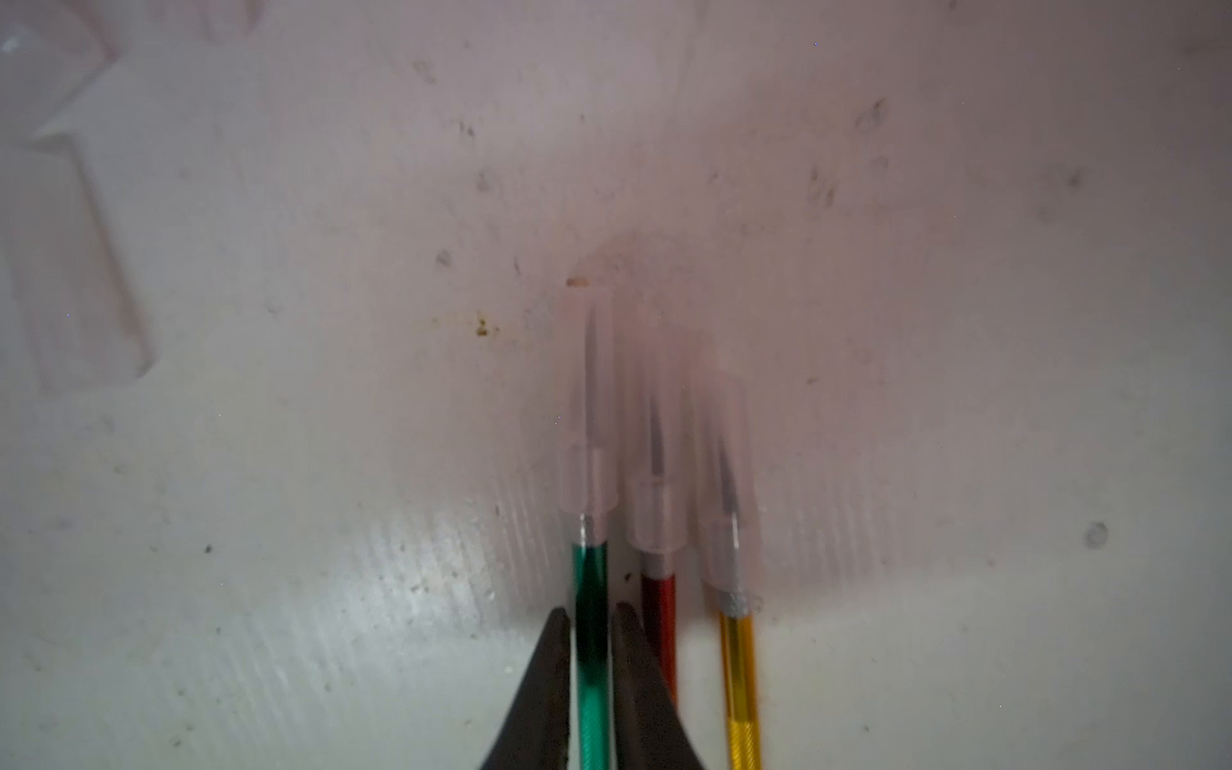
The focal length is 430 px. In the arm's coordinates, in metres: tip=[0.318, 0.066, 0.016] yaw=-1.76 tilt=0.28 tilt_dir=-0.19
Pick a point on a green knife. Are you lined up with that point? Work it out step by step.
Green knife: at (593, 667)
Where the gripper would land: (598, 630)
Error right in the image ≈ -0.001 m
Error up in the image ≈ -0.004 m
Image right, in the arm's axes = (cos(yaw), sin(yaw)) = (cos(-1.76), sin(-1.76)) = (-0.188, -0.982)
Image up, in the arm's axes = (-sin(yaw), cos(yaw)) = (0.982, -0.188)
Move = error right · image right + error up · image up = -0.001 · (-0.188, -0.982) + (-0.004) · (0.982, -0.188) = (-0.004, 0.002) m
Target = tip + move = (0.318, 0.066) + (-0.004, 0.002) = (0.314, 0.068) m
Length of the move = √((-0.004)² + 0.002²) = 0.004 m
Lined up (within 0.02 m)? 0.004 < 0.02, so yes
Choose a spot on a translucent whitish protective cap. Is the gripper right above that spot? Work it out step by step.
Translucent whitish protective cap: at (586, 427)
Where the gripper would land: (598, 630)
Error right in the image ≈ -0.003 m
Error up in the image ≈ 0.041 m
Image right, in the arm's axes = (cos(yaw), sin(yaw)) = (cos(-1.76), sin(-1.76)) = (-0.188, -0.982)
Image up, in the arm's axes = (-sin(yaw), cos(yaw)) = (0.982, -0.188)
Move = error right · image right + error up · image up = -0.003 · (-0.188, -0.982) + 0.041 · (0.982, -0.188) = (0.041, -0.005) m
Target = tip + move = (0.318, 0.066) + (0.041, -0.005) = (0.359, 0.061) m
Length of the move = √(0.041² + (-0.005)²) = 0.041 m
Lined up (within 0.02 m)? 0.041 ≥ 0.02, so no
